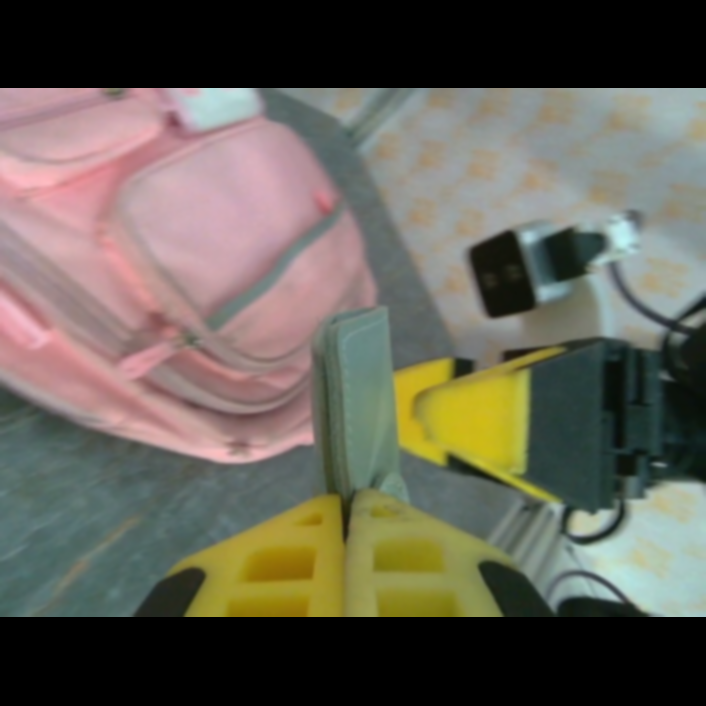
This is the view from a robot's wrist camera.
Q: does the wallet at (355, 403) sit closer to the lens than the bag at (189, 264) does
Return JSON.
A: {"answer": true}
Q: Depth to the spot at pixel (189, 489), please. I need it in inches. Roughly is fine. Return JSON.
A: {"answer_in": 12}
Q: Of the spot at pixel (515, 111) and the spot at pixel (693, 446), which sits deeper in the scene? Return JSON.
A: {"answer": "spot at pixel (515, 111)"}
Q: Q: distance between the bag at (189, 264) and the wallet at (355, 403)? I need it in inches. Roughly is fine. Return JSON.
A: {"answer_in": 7}
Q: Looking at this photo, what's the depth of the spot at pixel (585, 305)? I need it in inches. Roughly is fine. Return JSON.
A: {"answer_in": 8}
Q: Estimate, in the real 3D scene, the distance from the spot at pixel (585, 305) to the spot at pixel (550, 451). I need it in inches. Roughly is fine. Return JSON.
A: {"answer_in": 4}
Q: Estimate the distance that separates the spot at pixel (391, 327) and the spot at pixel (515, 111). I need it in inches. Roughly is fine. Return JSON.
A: {"answer_in": 15}
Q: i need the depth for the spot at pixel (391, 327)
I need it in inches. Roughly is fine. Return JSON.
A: {"answer_in": 23}
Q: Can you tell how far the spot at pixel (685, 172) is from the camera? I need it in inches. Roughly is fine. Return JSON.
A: {"answer_in": 21}
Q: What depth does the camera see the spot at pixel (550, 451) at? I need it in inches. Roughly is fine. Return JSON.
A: {"answer_in": 6}
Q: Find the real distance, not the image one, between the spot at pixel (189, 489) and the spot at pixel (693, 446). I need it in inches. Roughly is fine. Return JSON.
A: {"answer_in": 12}
